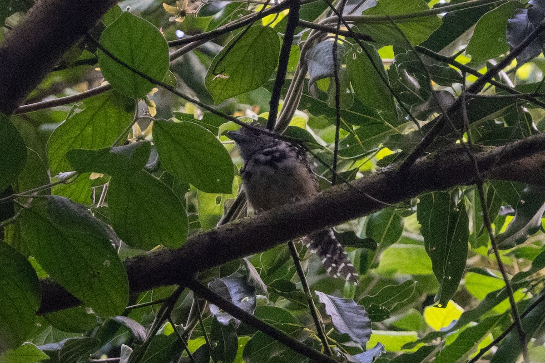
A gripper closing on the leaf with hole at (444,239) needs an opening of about 4.0cm.
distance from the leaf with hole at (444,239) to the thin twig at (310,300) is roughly 14.6cm
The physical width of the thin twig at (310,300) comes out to 0.5cm.
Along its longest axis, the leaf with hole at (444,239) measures 10.2cm.
